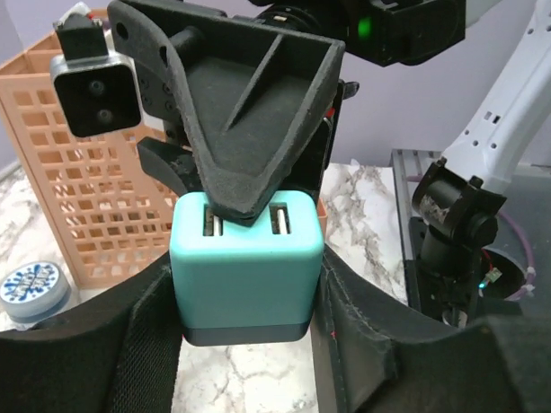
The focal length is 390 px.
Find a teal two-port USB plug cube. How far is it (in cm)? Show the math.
Pixel: (244, 268)
Opposite edges: (172, 269), (320, 267)
Size in the image = sqrt((320 - 172)**2 + (269 - 267)**2) = 148 px
Physical size ~ 3.9 cm
Depth = focal length * physical size / size in the image = 390 * 3.9 / 148 = 10.3 cm
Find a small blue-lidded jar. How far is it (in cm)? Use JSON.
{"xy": [36, 295], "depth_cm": 39.9}
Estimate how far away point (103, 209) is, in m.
0.432
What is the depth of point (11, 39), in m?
0.751
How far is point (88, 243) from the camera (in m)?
0.460
